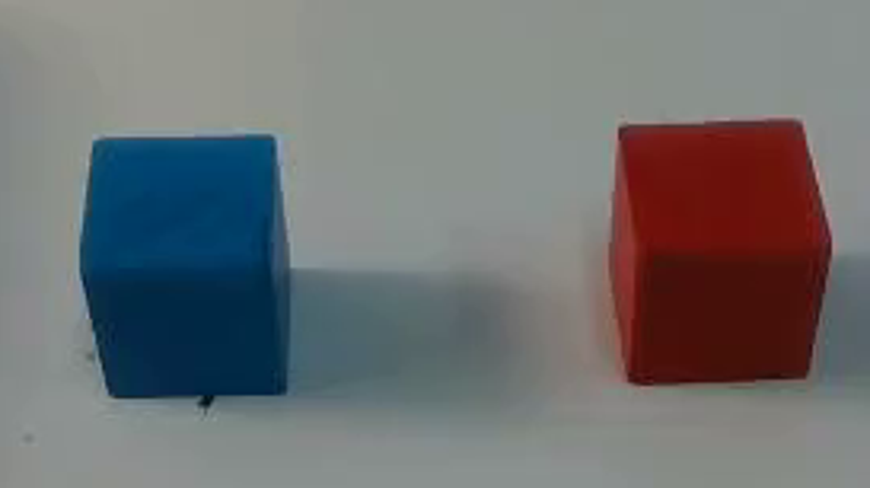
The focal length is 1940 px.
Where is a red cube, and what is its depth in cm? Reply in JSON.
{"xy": [715, 250], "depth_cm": 49.2}
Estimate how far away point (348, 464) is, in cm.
51.2
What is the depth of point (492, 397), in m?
0.525
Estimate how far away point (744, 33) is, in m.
0.621
